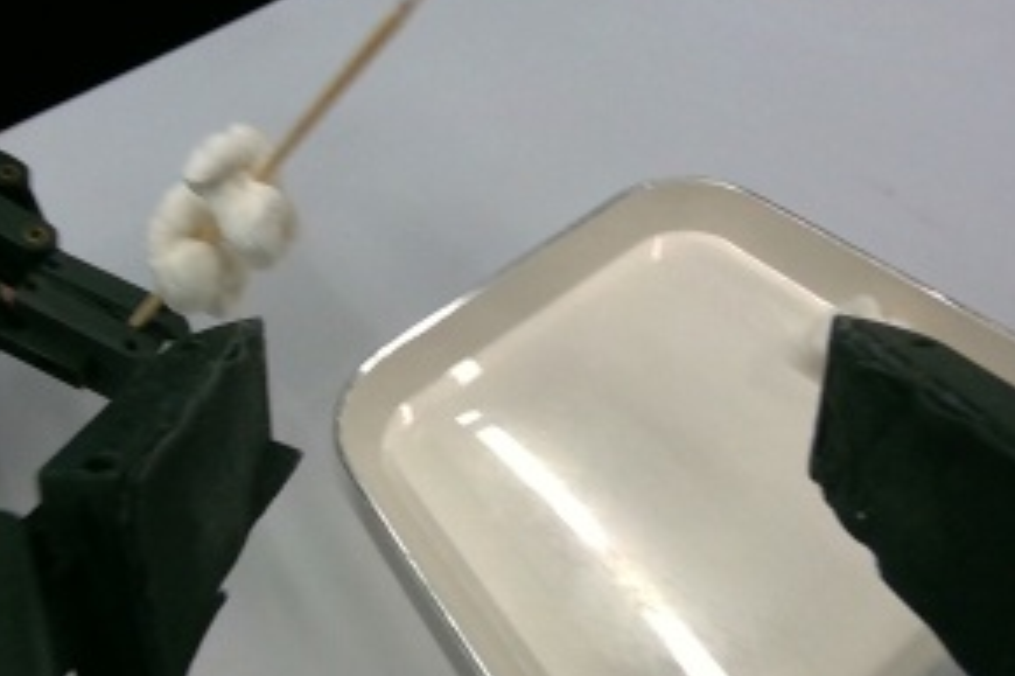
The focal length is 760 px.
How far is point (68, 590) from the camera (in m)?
0.065
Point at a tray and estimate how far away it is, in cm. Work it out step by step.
Location: (649, 590)
Endpoints: (463, 297), (941, 664)
Size in pixels = sqrt((941 - 463)^2 + (664 - 297)^2) = 603 px
Physical size: about 14.9 cm
Distance from the camera = focal length * physical size / size in pixels = 760 * 14.9 / 603 = 18.8 cm
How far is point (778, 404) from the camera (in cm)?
20.4
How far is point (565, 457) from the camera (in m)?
0.210
